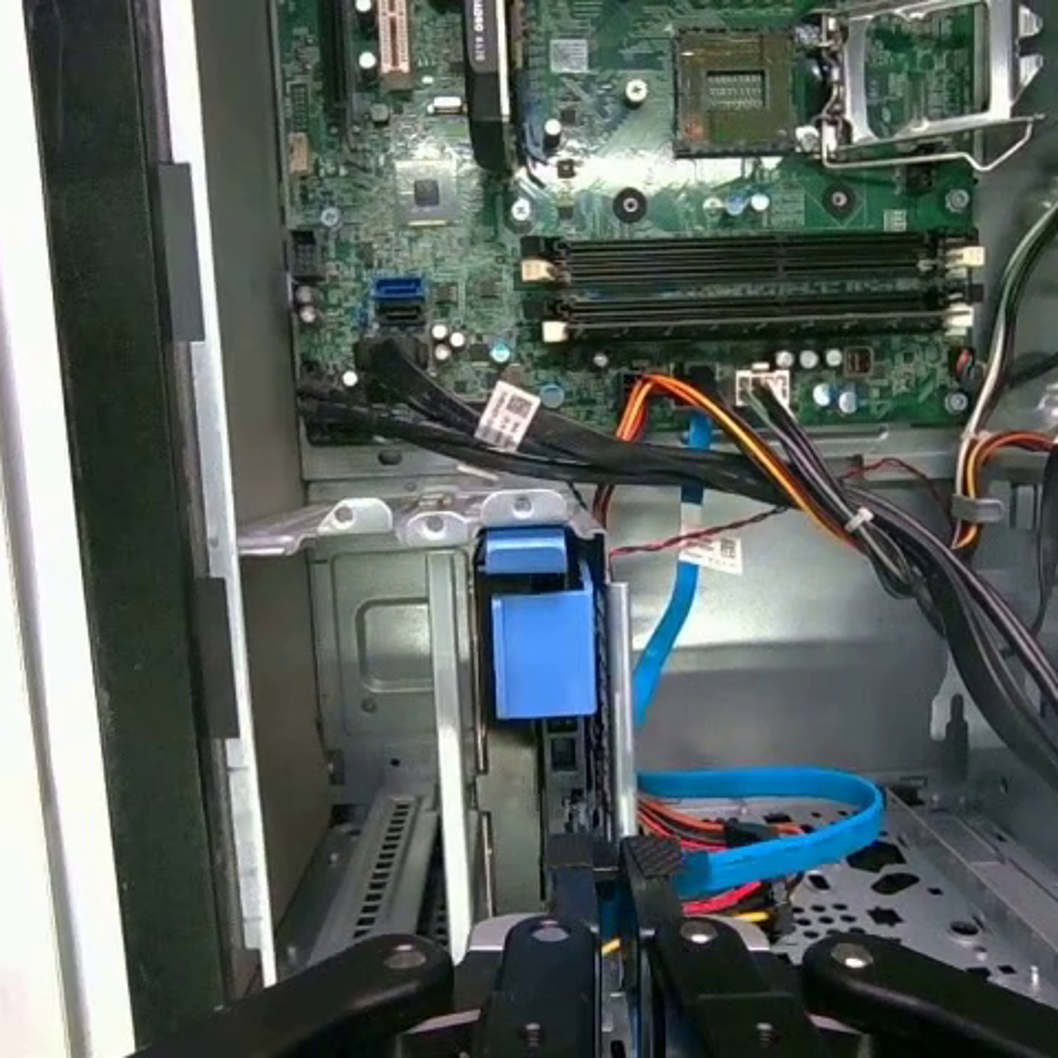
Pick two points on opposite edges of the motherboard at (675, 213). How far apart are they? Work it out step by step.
Actual size ≈ 24.7 cm
Edges: (287, 213), (973, 213)
Apparent size = 973 − 287 = 686 px
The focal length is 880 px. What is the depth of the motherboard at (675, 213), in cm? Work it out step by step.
Depth = focal length × actual size / apparent size = 880 × 24.7 / 686 = 31.7 cm
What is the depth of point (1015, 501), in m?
0.296
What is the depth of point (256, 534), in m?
0.191
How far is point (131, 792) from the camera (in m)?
0.166
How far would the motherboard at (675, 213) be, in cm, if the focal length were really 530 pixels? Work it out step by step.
Depth = focal length × actual size / apparent size = 530 × 24.7 / 686 = 19.1 cm
